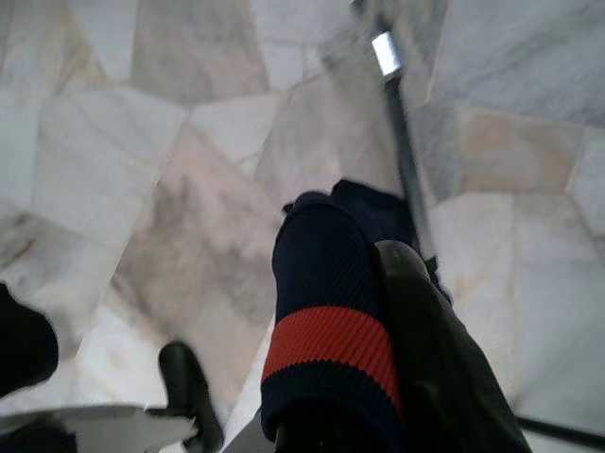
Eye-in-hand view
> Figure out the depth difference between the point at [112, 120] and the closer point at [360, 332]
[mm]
703 mm.
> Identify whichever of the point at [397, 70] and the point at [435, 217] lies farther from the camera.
The point at [435, 217].
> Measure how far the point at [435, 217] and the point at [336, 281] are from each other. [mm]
609 mm.
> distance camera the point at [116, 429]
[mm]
478 mm.
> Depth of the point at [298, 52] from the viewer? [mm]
711 mm.
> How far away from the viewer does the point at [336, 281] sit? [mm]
67 mm.
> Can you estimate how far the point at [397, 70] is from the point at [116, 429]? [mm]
527 mm.
